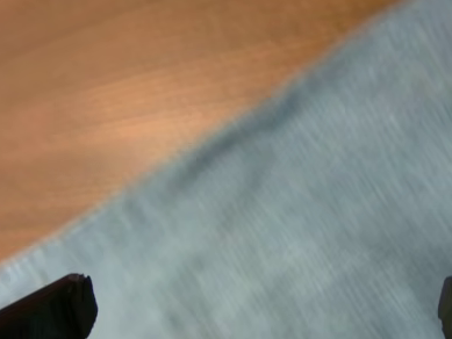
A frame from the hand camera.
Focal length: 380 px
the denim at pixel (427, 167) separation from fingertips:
9 cm
